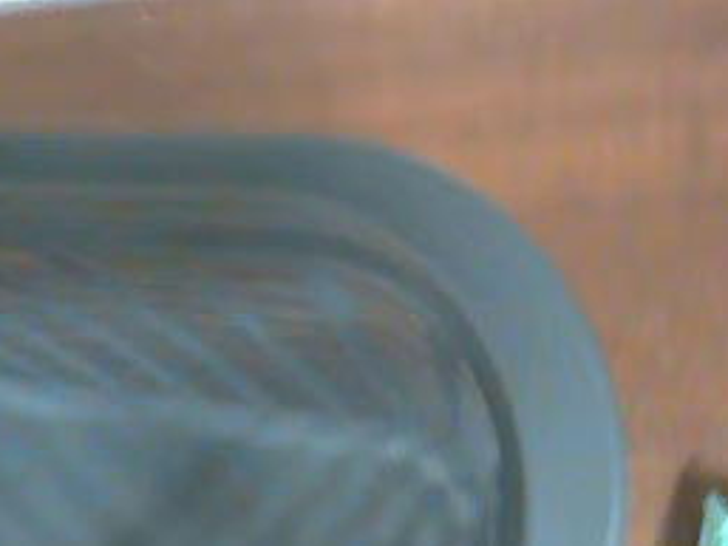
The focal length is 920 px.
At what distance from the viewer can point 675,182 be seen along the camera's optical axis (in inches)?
17.88

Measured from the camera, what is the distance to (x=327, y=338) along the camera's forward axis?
44.1 centimetres

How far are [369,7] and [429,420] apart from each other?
0.781ft

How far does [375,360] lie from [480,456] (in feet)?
0.22

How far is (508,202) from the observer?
1.534 feet

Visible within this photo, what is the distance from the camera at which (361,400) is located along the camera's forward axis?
1.413 ft

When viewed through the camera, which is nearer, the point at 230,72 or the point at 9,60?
the point at 230,72

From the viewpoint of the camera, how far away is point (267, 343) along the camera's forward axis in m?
0.45

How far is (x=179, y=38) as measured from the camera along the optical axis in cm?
53.9

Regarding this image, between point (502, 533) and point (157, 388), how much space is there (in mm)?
181

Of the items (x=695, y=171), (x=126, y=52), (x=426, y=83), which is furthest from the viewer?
(x=126, y=52)

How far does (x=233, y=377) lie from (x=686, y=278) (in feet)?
0.73

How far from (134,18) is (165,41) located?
2.7 cm

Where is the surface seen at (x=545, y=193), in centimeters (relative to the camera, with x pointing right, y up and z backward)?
(9.2, 4.0, -46.6)

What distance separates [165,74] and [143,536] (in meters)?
0.26

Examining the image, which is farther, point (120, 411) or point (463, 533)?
point (120, 411)

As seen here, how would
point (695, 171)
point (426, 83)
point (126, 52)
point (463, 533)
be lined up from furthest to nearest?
point (126, 52), point (426, 83), point (695, 171), point (463, 533)

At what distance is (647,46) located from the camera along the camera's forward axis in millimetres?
475

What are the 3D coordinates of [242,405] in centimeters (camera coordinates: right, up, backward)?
(-5.9, -6.4, -44.4)

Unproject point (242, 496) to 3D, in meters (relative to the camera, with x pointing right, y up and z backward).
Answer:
(-0.057, -0.105, -0.433)

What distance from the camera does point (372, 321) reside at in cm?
43.6

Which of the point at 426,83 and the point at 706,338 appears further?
the point at 426,83

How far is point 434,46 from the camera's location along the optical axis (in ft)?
1.65
